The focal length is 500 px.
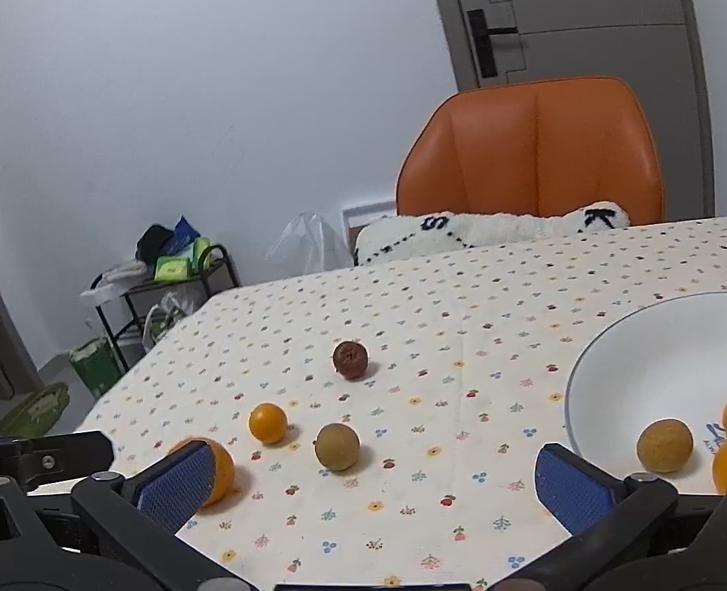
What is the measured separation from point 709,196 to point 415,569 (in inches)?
72.04

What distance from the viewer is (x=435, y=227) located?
799 mm

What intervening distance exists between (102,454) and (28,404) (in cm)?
263.4

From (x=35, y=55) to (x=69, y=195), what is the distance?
703 mm

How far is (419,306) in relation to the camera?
433 mm

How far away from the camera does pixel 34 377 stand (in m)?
2.285

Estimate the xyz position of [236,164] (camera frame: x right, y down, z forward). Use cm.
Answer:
(-47.5, -49.4, 181.2)

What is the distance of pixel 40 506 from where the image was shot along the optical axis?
0.074m

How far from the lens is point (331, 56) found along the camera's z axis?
1582 mm

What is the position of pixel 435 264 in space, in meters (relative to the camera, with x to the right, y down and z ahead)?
(0.074, -0.032, 0.517)

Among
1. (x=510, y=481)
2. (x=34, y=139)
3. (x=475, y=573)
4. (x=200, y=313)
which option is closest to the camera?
(x=475, y=573)

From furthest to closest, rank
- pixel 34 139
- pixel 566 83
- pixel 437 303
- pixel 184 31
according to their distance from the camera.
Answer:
pixel 34 139, pixel 184 31, pixel 566 83, pixel 437 303

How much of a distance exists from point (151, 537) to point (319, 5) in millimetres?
1775

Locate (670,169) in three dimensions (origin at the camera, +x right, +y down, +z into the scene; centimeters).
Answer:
(106.0, -45.3, 148.1)

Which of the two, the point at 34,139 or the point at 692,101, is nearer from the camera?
the point at 692,101

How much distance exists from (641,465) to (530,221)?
23.18 inches

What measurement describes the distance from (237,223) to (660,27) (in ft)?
5.593

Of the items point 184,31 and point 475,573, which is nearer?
point 475,573

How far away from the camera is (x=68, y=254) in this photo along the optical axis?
2.151 metres

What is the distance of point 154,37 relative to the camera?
1.646 meters

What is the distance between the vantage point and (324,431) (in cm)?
26.9

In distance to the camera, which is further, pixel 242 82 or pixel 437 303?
pixel 242 82

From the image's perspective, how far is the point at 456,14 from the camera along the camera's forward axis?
1430 millimetres
